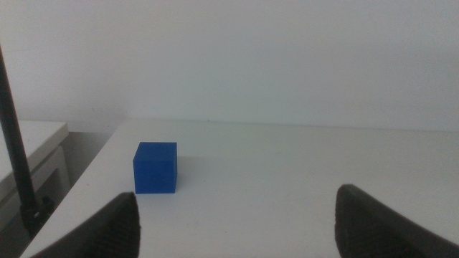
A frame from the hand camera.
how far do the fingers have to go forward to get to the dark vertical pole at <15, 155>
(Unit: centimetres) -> ~30 centimetres
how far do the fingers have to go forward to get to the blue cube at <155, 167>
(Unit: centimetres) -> ~27 centimetres
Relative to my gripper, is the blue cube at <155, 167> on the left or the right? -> left
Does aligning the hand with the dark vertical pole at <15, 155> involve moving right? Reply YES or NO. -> NO
